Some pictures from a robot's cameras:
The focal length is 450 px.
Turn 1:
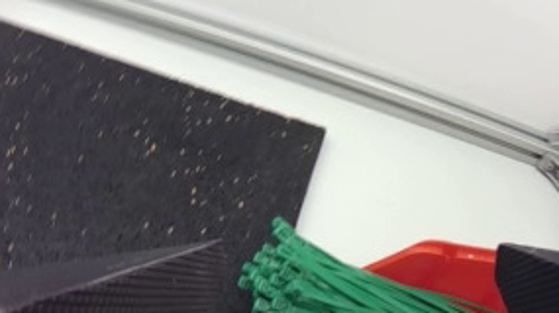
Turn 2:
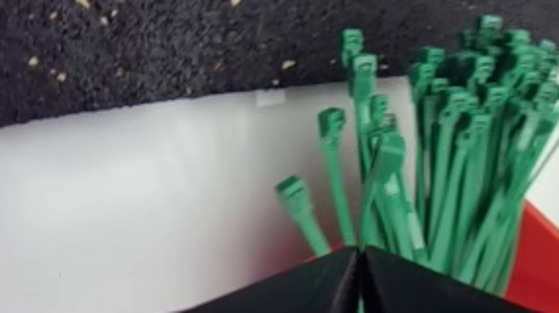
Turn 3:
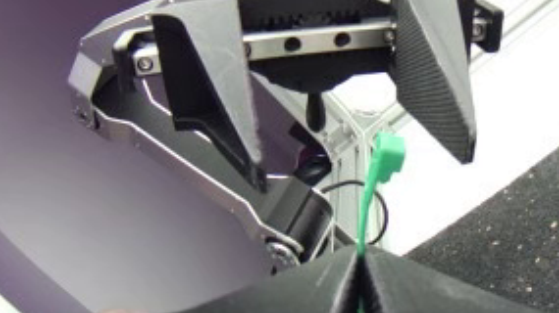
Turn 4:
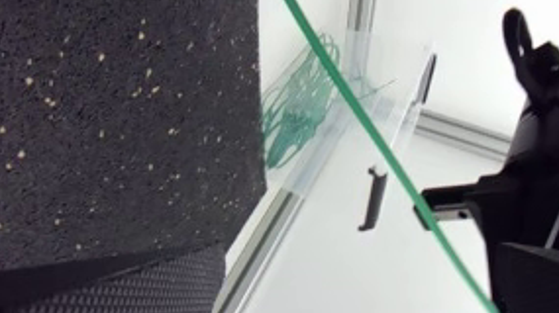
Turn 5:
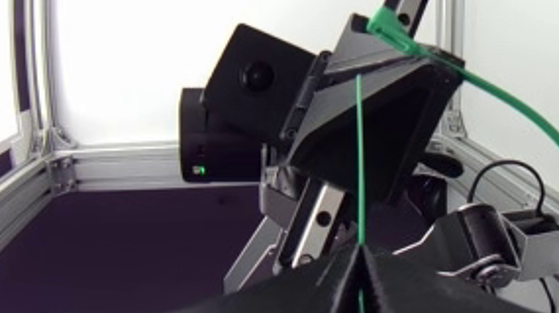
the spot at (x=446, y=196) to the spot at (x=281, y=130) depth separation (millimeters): 585
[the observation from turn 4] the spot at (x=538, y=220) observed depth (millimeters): 182
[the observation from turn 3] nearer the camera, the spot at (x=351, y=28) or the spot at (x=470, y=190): spot at (x=351, y=28)
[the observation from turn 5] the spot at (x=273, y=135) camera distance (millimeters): 216
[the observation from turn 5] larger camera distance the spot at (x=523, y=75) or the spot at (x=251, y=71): spot at (x=523, y=75)
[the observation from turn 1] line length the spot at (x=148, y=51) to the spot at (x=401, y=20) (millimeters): 347
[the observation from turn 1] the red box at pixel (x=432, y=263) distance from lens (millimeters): 324
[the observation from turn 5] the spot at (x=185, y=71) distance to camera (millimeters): 768
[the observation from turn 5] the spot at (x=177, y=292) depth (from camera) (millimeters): 2208
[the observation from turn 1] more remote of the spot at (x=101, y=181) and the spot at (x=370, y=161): spot at (x=370, y=161)
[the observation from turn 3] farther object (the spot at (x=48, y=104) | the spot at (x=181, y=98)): spot at (x=48, y=104)
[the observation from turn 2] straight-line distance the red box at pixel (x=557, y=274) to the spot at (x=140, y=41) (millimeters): 226
